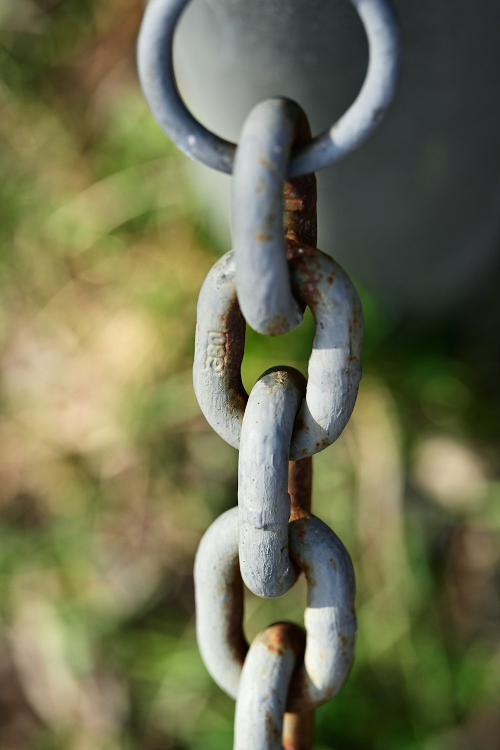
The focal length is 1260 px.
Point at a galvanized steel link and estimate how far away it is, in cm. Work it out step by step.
Position in the image: (265, 215)
Edges: (263, 332), (265, 100)
Span in the image = sqrt((265 - 263)**2 + (332 - 100)**2) = 232 px
Physical span ~ 4.7 cm
Distance from the camera = focal length * physical span / span in the image = 1260 * 4.7 / 232 = 25.5 cm
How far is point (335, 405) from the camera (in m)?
0.278
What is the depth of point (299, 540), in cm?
30.2
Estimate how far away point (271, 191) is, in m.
0.253
